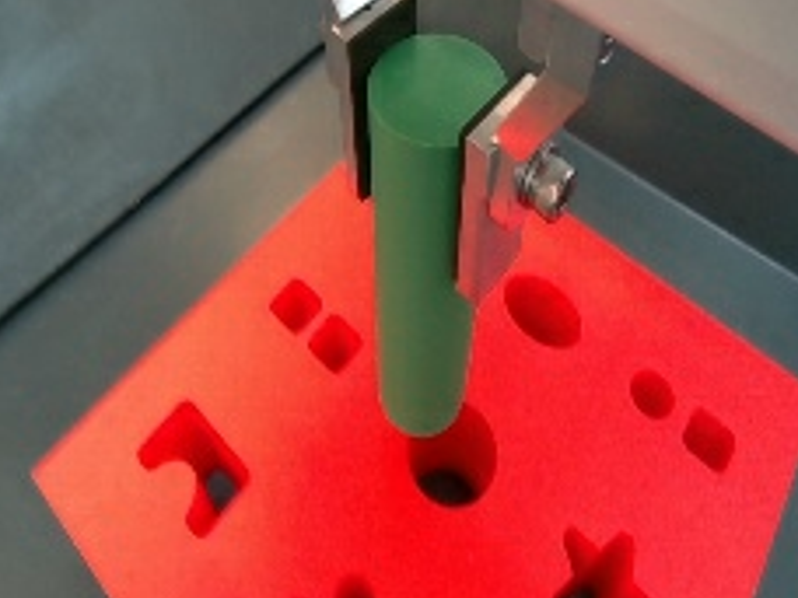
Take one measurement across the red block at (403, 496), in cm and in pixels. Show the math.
True size ≈ 26.4 cm
Edges: (71, 434), (759, 564)
Size in pixels = √((759 − 71)² + (564 − 434)²) = 700 px
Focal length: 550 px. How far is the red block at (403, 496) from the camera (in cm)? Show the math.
Distance from the camera = focal length × true size / size in pixels = 550 × 26.4 / 700 = 20.7 cm
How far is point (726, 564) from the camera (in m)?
0.196
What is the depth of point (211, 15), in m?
0.366
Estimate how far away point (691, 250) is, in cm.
32.9
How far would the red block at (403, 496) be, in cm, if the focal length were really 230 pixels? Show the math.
Distance from the camera = focal length × true size / size in pixels = 230 × 26.4 / 700 = 8.7 cm
